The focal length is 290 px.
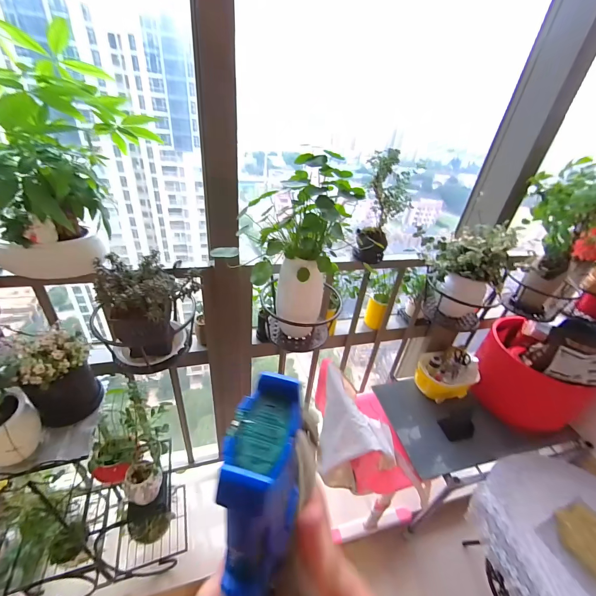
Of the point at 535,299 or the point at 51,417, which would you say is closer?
the point at 51,417

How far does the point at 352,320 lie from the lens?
1.091 m

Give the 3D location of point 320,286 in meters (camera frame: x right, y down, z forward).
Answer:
(0.055, -0.028, 0.726)

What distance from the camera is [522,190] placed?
928mm

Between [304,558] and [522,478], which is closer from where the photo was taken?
[304,558]

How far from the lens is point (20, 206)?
59.1 centimetres

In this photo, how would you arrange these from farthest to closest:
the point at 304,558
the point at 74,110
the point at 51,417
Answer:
the point at 51,417, the point at 74,110, the point at 304,558

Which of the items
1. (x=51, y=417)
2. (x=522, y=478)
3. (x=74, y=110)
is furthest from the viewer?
(x=522, y=478)

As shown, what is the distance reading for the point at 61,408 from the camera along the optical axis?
704 millimetres

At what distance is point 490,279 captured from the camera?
2.654 ft

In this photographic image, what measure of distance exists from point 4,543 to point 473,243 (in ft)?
5.433

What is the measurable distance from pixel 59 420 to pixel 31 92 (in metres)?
0.694

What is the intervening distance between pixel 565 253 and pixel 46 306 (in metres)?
1.479

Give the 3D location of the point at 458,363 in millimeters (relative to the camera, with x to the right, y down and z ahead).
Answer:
(616, 252, 1130)

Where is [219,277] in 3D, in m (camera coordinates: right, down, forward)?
(-0.219, -0.057, 0.819)

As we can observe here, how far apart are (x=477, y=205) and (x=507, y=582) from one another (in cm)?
109.3

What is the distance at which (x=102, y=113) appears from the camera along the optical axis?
60.1cm

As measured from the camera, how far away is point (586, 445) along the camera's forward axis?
1123 millimetres

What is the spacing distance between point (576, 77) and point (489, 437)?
3.732 feet

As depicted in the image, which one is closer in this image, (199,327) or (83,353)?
(83,353)

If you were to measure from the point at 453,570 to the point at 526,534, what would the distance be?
0.625m

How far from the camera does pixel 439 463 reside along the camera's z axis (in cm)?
172.5

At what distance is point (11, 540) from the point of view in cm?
91.5
